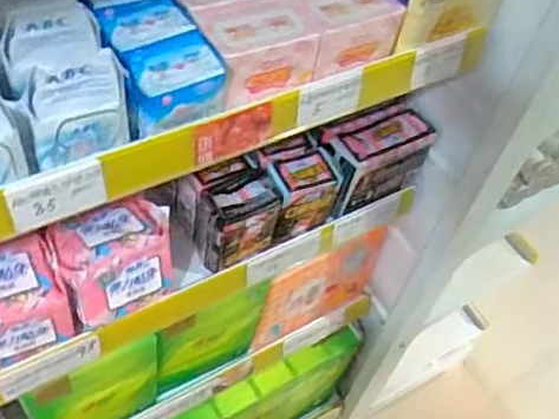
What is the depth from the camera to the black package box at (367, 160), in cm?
83.1
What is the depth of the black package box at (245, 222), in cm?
74.4
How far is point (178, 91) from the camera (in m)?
0.50
